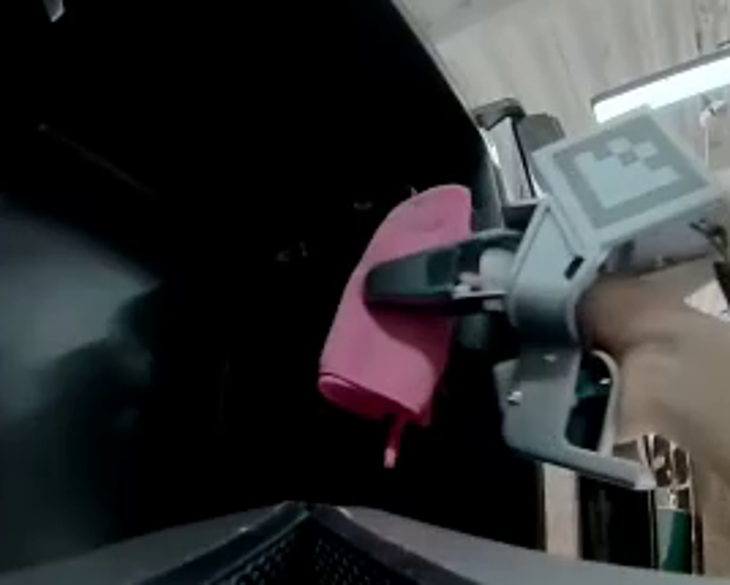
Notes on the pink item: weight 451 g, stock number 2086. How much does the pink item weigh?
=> The pink item weighs 451 g.
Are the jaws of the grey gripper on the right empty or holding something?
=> They are holding a pink item.
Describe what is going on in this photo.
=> A hand on the right is working a grey hand-held gripper with a square black-and-white style marker on it. The gripper is holding a soft-looking pink item in front of a large, very dark area. A ceiling and a bright light can be seen at the top right.
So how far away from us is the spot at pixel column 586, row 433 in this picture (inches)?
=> 6.1 in
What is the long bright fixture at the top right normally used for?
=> It is normally used to light up the room.
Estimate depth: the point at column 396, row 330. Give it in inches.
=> 9.4 in
